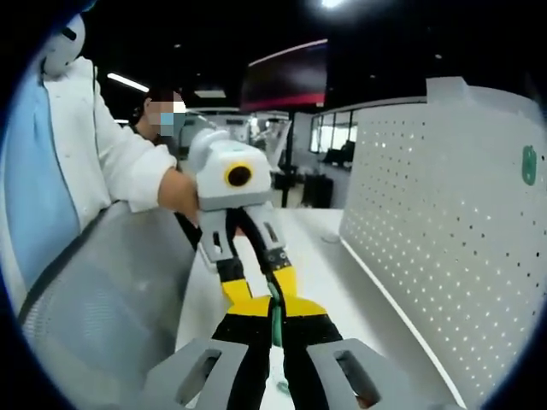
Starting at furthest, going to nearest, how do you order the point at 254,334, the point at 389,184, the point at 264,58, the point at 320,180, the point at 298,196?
the point at 298,196
the point at 320,180
the point at 264,58
the point at 389,184
the point at 254,334

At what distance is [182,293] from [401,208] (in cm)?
43.6

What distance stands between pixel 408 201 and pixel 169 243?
1.488ft

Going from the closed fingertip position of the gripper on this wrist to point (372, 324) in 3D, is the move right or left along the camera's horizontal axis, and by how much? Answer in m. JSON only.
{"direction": "right", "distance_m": 0.152}

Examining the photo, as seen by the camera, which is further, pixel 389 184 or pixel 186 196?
pixel 389 184

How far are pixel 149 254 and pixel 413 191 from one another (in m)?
0.463

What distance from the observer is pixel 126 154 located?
0.212 meters

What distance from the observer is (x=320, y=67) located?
56.0 cm

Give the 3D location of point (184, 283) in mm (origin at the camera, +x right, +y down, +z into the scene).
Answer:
(-180, 140, 300)

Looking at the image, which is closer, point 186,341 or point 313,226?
point 186,341

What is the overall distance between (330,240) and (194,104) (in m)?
5.949

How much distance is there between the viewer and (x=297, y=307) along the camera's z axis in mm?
90

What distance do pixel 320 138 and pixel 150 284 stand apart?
214.92 inches

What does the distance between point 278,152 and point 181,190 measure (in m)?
0.706

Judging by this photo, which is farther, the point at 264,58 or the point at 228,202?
the point at 264,58

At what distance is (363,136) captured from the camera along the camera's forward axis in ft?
1.262

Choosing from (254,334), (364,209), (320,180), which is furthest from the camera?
(320,180)

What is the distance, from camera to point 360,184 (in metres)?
0.415

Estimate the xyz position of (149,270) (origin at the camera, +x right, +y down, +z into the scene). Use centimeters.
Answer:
(-20.6, 9.5, 22.8)

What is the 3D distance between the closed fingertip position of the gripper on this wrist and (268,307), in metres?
0.040

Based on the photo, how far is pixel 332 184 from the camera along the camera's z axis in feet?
8.426

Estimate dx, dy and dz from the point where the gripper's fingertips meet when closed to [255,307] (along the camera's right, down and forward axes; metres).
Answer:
(-0.023, -0.002, -0.038)

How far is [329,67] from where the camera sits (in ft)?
1.774

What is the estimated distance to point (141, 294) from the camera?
0.625 feet

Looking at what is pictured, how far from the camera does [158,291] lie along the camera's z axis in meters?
0.228

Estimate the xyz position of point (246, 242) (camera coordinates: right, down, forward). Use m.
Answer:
(-0.077, 0.079, 0.457)

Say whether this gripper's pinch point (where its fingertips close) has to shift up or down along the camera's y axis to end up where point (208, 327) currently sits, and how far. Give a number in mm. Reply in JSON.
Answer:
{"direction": "down", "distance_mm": 118}
